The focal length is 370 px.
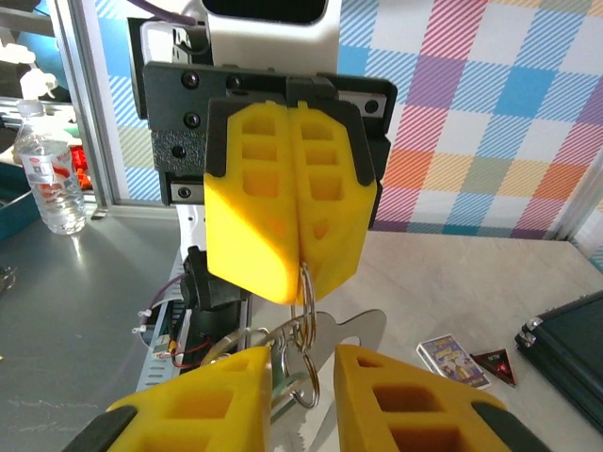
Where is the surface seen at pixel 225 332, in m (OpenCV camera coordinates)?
(-0.097, 0.143, 0.501)

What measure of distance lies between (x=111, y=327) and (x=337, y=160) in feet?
1.676

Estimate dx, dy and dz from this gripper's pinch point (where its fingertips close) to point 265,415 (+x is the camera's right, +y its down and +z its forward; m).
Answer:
(-0.008, 0.005, -0.014)

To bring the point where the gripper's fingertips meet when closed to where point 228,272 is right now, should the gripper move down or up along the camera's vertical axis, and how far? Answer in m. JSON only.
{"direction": "up", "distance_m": 0.022}

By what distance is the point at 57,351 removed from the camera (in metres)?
0.475

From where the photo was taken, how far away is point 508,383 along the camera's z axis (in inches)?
20.17

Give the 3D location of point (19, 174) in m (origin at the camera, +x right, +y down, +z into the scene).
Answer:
(-0.529, -0.100, 0.698)

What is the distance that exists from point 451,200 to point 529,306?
27.1 cm

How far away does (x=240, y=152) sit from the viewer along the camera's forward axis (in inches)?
4.25

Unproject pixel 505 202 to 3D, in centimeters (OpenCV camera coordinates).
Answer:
(47.0, -5.5, 82.9)

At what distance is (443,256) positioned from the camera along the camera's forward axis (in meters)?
0.735

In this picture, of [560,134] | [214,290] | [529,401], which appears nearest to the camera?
[214,290]

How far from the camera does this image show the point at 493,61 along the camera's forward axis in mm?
641

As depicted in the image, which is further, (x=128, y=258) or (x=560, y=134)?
(x=560, y=134)

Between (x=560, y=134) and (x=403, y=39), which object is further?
(x=560, y=134)

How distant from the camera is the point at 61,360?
1.535ft

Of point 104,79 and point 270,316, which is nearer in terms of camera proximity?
point 270,316

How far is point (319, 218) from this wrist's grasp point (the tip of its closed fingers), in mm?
38

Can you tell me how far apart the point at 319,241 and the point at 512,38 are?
711 millimetres

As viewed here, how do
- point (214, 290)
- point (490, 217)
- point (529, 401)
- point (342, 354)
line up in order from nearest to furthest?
point (342, 354)
point (214, 290)
point (529, 401)
point (490, 217)

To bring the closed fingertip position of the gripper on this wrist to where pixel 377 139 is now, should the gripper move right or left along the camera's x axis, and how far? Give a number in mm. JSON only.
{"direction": "right", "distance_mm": 35}

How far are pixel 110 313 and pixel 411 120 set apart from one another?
608 mm

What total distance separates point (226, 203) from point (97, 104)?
2.189ft

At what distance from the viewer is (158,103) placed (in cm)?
13.7

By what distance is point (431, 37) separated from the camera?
61.0 centimetres

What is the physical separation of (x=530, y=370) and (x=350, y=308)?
27.3 centimetres

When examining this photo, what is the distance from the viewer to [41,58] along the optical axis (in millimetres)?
985
